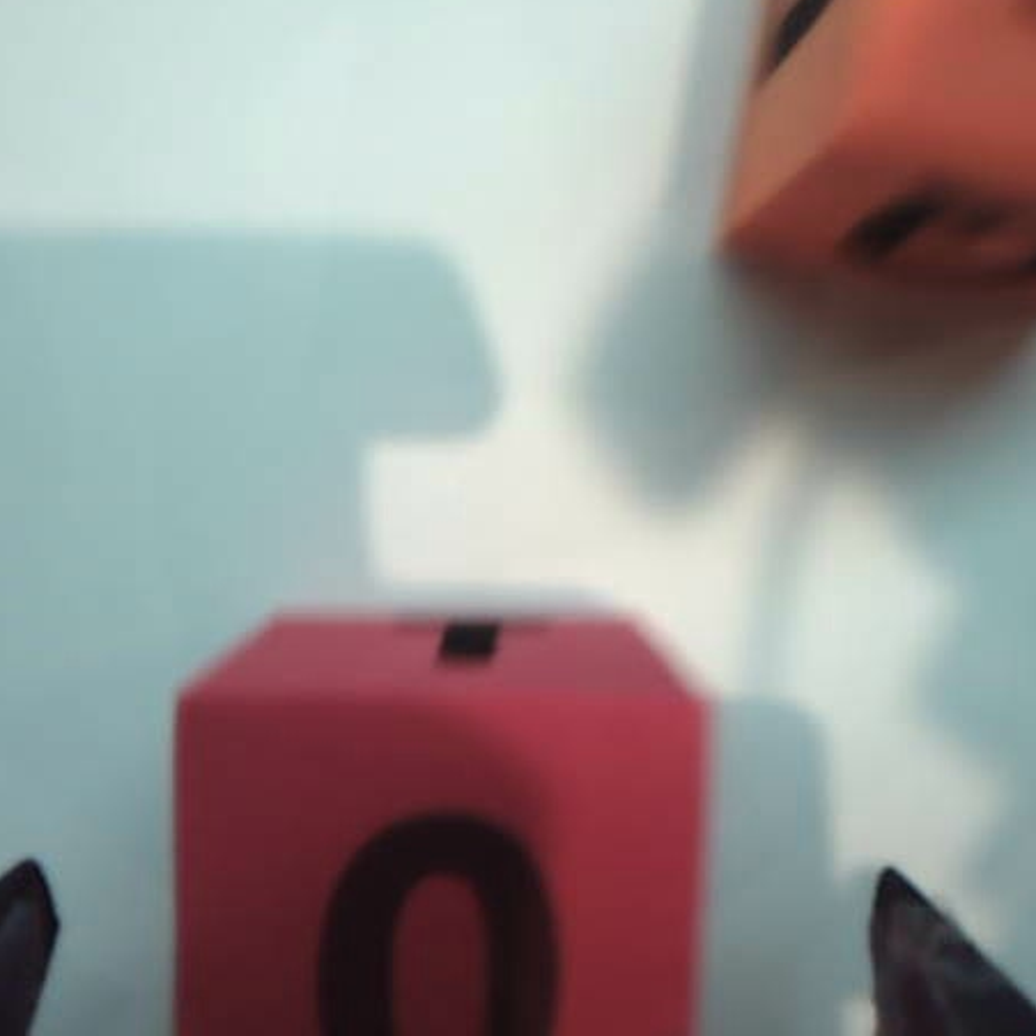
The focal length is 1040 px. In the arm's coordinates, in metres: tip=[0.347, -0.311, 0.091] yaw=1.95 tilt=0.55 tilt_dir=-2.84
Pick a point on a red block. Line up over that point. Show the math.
Red block: pixel (439, 818)
Where the gripper would land: (458, 893)
Error right in the picture ≈ -0.001 m
Error up in the picture ≈ 0.007 m
Picture right, in the arm's axes = (cos(yaw), sin(yaw)) = (cos(1.95), sin(1.95)) = (-0.370, 0.929)
Picture up, in the arm's axes = (-sin(yaw), cos(yaw)) = (-0.929, -0.370)
Move = error right × picture right + error up × picture up = -0.001 × (-0.370, 0.929) + 0.007 × (-0.929, -0.370) = (-0.006, -0.004) m
Target = tip + move = (0.347, -0.311) + (-0.006, -0.004) = (0.341, -0.315) m
Length of the move = √((-0.006)² + (-0.004)²) = 0.007 m
Lined up to begin with (within 0.02 m)? 0.007 < 0.02, so yes
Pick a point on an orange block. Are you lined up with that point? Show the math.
Orange block: pixel (995, 116)
Where the gripper would land: (458, 893)
Error right in the picture ≈ 0.048 m
Error up in the picture ≈ 0.074 m
Picture right, in the arm's axes = (cos(yaw), sin(yaw)) = (cos(1.95), sin(1.95)) = (-0.370, 0.929)
Picture up, in the arm's axes = (-sin(yaw), cos(yaw)) = (-0.929, -0.370)
Move = error right × picture right + error up × picture up = 0.048 × (-0.370, 0.929) + 0.074 × (-0.929, -0.370) = (-0.087, 0.017) m
Target = tip + move = (0.347, -0.311) + (-0.087, 0.017) = (0.260, -0.294) m
Length of the move = √((-0.087)² + 0.017²) = 0.089 m
Lined up (within 0.02 m)? 0.089 ≥ 0.02, so no
